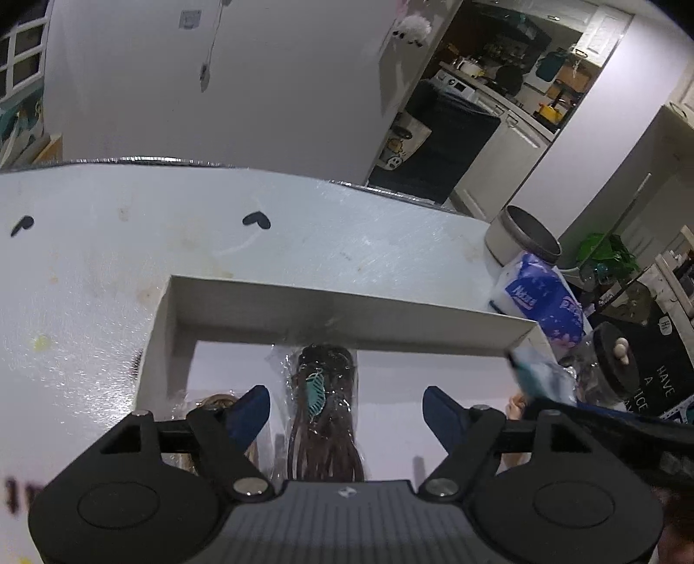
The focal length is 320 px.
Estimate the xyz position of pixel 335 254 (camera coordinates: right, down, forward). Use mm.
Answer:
(-11, -61, 312)

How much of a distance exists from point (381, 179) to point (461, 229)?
0.787 m

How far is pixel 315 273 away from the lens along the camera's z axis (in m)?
0.288

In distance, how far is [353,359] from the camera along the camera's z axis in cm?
24.3

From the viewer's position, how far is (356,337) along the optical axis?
0.249 meters

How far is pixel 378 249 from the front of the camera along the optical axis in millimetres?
339

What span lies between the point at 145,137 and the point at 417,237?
905 millimetres

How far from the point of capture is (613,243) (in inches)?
48.70

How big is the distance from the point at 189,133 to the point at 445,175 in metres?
0.951

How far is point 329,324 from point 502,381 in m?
0.184

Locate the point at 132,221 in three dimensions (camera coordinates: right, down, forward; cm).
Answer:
(-19.9, -8.9, 24.6)

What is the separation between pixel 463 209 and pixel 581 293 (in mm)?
1051

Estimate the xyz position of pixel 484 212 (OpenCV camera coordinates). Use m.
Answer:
(0.917, -0.691, 1.922)

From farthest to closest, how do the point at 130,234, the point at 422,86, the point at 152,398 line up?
1. the point at 422,86
2. the point at 130,234
3. the point at 152,398

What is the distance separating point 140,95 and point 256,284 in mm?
926

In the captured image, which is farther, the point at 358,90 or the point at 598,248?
the point at 598,248

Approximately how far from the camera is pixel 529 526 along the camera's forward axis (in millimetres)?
43

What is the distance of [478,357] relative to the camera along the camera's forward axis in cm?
29.5

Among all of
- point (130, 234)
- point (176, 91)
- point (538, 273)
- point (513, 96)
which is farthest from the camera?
point (513, 96)

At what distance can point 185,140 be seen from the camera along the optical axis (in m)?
0.791

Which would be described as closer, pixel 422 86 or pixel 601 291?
pixel 422 86

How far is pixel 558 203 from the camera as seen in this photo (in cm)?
136.3
